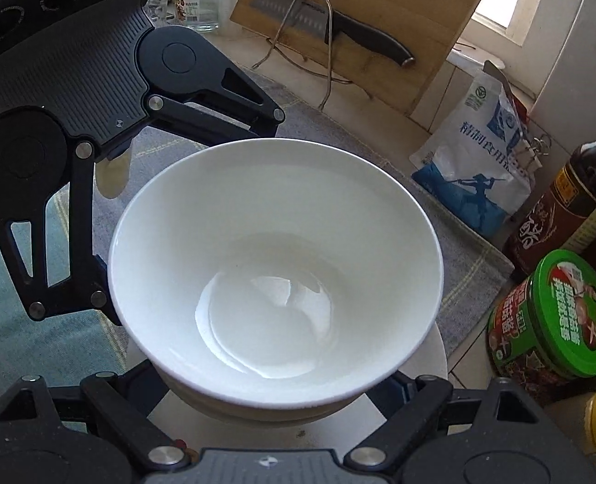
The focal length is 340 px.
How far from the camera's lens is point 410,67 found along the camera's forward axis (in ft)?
1.064

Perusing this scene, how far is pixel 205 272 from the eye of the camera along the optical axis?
0.444 feet

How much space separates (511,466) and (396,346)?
50 millimetres

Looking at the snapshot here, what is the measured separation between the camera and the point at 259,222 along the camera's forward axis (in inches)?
5.68

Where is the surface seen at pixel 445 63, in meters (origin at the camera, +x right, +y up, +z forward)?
(0.191, 0.231, 0.366)

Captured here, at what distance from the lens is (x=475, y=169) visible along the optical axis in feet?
0.986

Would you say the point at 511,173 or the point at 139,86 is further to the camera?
the point at 511,173

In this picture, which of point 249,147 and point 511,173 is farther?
point 511,173

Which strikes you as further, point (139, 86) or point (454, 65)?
point (454, 65)

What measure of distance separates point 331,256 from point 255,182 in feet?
0.142

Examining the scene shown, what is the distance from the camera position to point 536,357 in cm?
19.3

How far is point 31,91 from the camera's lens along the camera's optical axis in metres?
0.098

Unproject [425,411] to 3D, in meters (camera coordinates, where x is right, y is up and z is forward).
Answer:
(0.032, -0.040, 0.072)

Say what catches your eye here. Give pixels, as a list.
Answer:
- plate (431, 362)

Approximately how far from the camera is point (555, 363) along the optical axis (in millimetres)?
179

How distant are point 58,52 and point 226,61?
0.278 ft

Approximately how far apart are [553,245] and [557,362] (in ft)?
0.374

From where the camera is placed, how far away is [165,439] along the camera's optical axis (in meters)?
0.055
